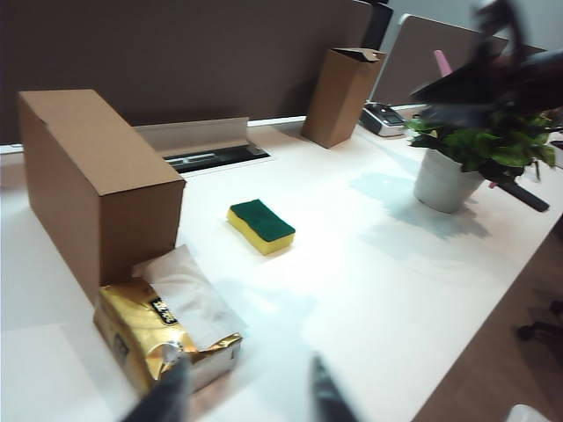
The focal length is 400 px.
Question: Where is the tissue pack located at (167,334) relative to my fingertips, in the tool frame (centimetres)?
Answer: Using the gripper's own axes, the move from the fingertips to the tissue pack located at (167,334) is 11.3 centimetres to the left, 21.9 centimetres down and 22.2 centimetres forward.

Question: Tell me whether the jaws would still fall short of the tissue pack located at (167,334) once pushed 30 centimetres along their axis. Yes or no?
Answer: no

